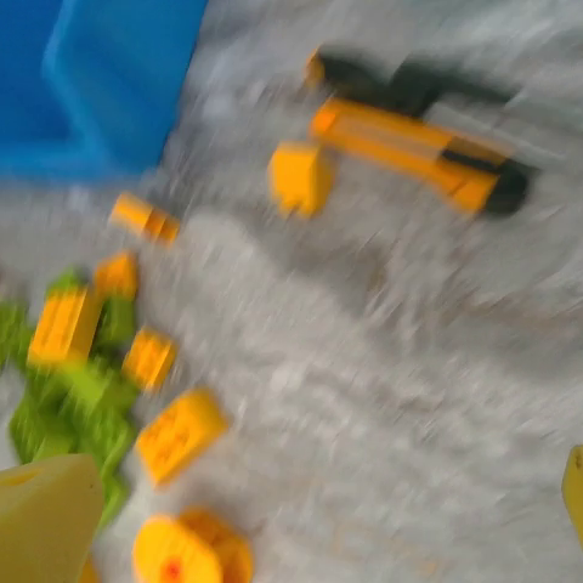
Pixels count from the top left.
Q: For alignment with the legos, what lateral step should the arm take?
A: 9.0cm to the left.
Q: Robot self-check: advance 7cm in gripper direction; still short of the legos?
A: Yes.
